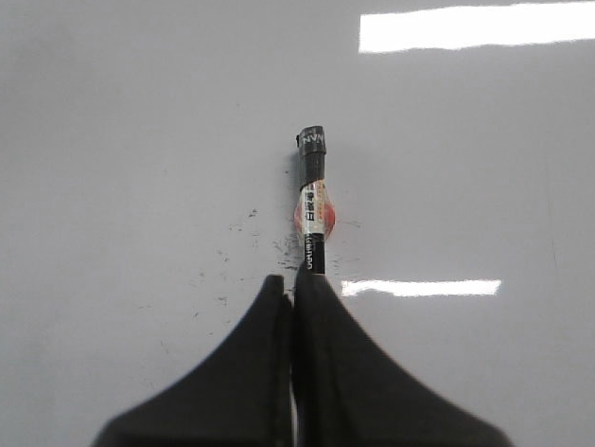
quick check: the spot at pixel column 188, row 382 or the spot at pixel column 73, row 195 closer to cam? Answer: the spot at pixel column 188, row 382
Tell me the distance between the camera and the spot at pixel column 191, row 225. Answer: 13.9 inches
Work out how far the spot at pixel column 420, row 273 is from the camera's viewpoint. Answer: 13.3 inches
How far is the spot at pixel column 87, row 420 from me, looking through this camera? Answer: 12.8 inches
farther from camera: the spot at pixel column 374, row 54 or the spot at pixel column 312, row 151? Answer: the spot at pixel column 374, row 54
